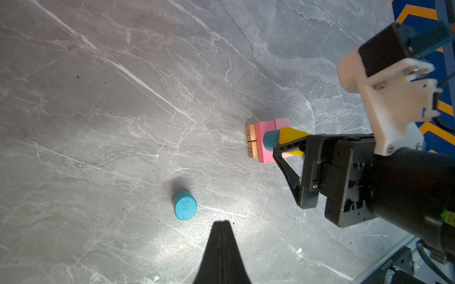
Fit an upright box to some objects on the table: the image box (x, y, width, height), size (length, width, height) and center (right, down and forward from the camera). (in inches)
- wooden block: [246, 124, 10, 17], [0.9, 0.4, 0.6], [1.4, -0.5, 10.3] in

